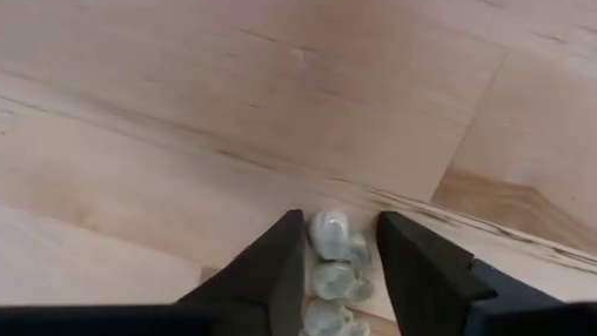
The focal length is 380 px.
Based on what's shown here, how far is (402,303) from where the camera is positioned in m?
0.087

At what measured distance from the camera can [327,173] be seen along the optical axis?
101mm

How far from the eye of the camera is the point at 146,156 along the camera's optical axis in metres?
0.106

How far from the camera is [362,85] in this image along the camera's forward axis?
9.0 cm

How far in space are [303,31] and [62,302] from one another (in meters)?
0.125

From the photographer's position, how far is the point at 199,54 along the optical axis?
9.2 cm

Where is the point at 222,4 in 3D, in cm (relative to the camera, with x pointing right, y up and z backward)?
(-1.7, 3.7, -8.6)

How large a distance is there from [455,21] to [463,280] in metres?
0.054

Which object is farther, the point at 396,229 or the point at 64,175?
the point at 64,175

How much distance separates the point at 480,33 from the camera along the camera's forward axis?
0.081 m

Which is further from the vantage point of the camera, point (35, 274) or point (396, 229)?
point (35, 274)

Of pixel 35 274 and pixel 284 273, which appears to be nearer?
pixel 284 273

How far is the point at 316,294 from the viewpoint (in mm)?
115

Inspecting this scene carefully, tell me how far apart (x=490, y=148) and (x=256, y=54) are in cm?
6.1

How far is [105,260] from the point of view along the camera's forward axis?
0.125 meters

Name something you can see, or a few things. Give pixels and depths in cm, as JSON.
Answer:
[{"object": "pale trinket", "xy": [330, 264], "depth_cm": 10.9}]

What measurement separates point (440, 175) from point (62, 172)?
0.347 feet

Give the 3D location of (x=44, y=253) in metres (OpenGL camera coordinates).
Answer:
(-0.083, -0.028, -0.127)
